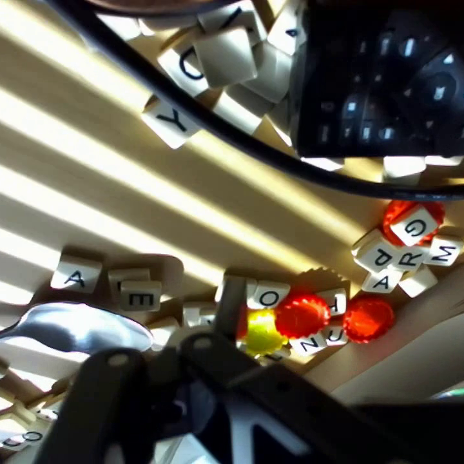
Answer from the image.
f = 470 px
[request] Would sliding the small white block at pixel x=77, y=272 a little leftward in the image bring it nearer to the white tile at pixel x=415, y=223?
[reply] No
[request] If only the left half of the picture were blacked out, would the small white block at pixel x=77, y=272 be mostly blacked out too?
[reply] Yes
